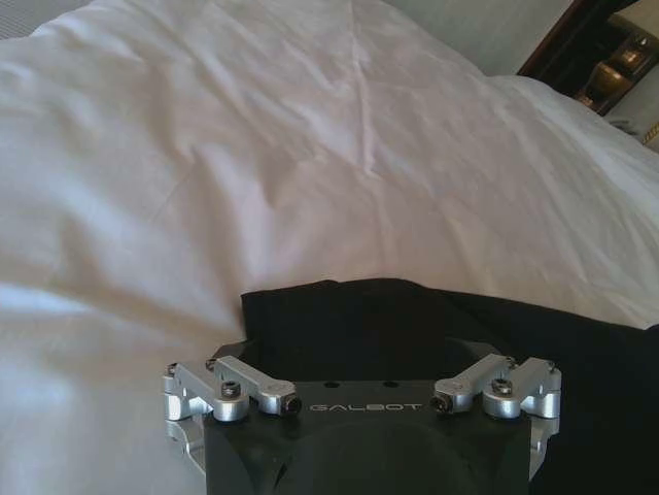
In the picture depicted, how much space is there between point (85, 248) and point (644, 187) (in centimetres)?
117.0

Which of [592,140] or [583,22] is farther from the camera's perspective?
[583,22]

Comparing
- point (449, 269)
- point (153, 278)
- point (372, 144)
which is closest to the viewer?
point (153, 278)

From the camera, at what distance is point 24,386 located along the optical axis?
148 mm

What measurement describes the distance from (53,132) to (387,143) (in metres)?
0.31

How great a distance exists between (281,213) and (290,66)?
11.03 inches

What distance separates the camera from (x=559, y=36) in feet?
10.24

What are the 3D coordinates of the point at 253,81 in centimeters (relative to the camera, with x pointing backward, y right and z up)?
(-40.9, -7.8, 17.3)

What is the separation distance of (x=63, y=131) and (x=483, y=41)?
3.69 m

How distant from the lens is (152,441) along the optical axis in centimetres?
15.6

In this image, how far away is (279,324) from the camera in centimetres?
22.0

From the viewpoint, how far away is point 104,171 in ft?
0.74

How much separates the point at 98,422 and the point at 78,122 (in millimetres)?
179

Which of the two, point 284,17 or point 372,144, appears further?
point 284,17

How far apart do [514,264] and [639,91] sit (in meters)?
2.60

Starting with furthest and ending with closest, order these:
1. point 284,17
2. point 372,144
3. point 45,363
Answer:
point 284,17 > point 372,144 > point 45,363

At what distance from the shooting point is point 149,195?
0.23 m

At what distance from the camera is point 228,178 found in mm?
273

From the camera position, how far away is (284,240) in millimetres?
260

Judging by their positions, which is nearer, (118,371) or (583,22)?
(118,371)

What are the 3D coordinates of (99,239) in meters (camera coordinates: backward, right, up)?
(-0.199, -0.114, 0.007)

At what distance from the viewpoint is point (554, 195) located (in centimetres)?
68.5

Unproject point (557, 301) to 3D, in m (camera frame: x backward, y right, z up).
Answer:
(-0.403, 0.226, -0.048)
